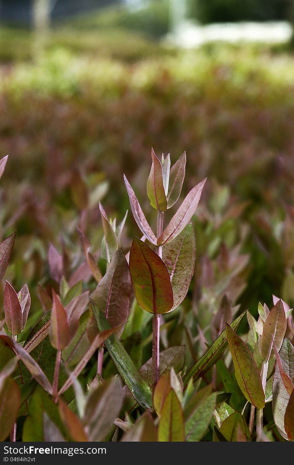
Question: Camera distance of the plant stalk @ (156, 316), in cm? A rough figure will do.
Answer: 47 cm

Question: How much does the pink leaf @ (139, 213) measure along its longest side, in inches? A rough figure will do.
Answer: 2 in

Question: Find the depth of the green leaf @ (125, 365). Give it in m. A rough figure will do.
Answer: 0.47 m

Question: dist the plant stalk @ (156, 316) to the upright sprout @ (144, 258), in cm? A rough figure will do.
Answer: 5 cm

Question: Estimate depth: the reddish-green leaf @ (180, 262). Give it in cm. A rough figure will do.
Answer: 48 cm

